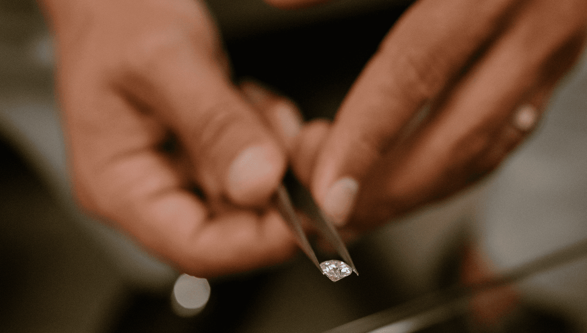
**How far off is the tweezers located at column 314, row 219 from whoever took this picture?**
4.6 inches

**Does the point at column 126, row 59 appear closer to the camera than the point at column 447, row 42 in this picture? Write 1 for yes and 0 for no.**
0

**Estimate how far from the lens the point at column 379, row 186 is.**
6.3 inches

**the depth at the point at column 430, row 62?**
5.6 inches

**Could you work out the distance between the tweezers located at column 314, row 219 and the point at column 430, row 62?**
2.6 inches

